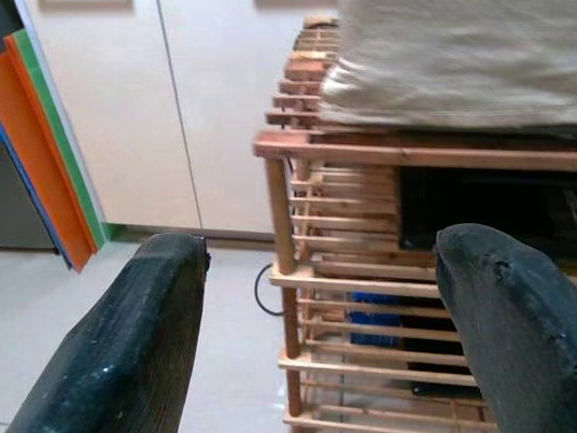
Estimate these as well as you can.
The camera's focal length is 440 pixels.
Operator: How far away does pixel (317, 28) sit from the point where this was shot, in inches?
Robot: Around 30.0 in.
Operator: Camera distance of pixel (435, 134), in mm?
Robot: About 397 mm.
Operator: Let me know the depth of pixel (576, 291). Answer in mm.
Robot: 67 mm, roughly.
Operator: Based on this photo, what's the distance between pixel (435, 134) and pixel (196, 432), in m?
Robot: Close to 0.750 m.
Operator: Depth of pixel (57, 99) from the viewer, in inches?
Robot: Around 38.8 in.
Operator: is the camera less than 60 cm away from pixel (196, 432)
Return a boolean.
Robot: false
